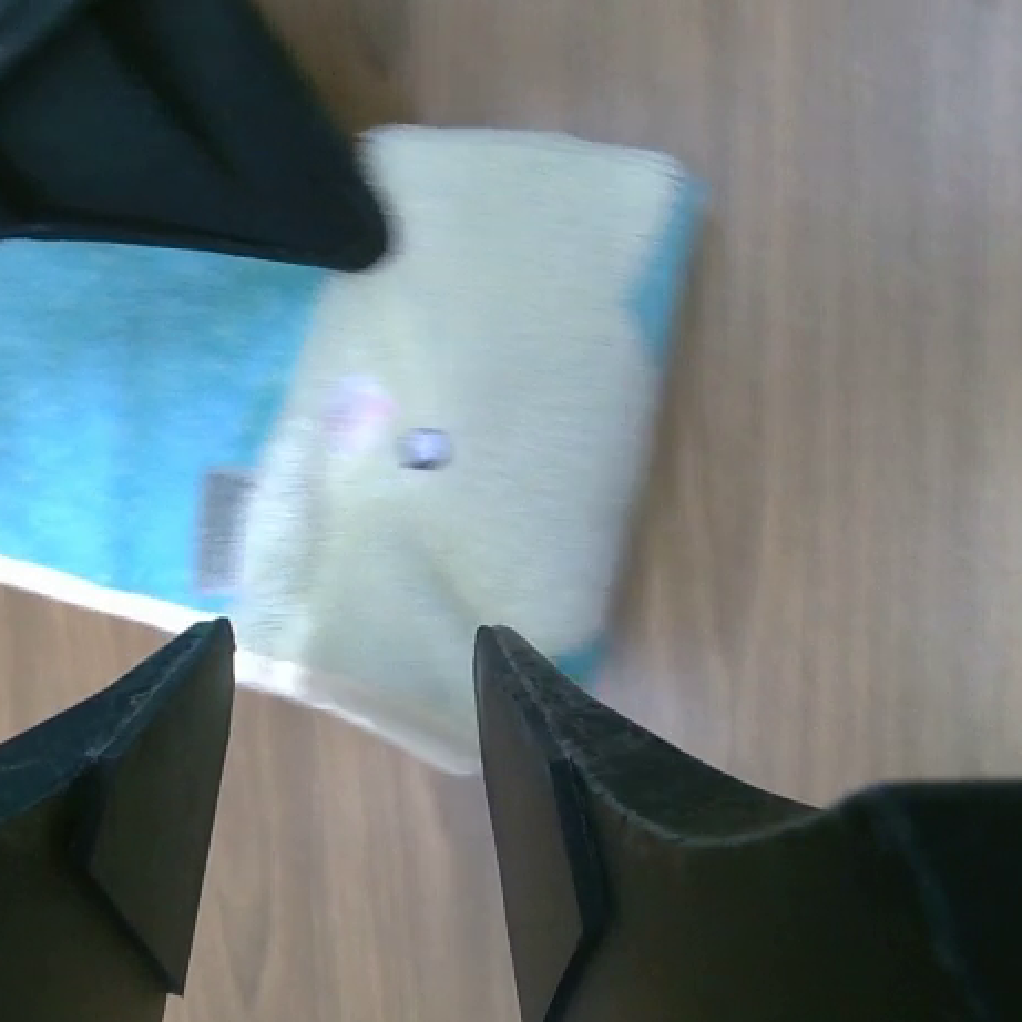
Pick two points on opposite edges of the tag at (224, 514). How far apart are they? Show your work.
True size ≈ 3.4 cm
Edge pixels: (215, 592), (230, 469)
Size in pixels = sqrt((230 - 215)^2 + (592 - 469)^2) = 124 px
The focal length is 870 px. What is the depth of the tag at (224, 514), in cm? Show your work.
Distance = focal length * true size / size in pixels = 870 * 3.4 / 124 = 23.9 cm
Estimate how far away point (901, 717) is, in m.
0.186
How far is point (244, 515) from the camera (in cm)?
22.5
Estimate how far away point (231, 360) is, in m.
0.226
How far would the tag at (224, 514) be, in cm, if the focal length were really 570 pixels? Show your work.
Distance = focal length * true size / size in pixels = 570 * 3.4 / 124 = 15.6 cm
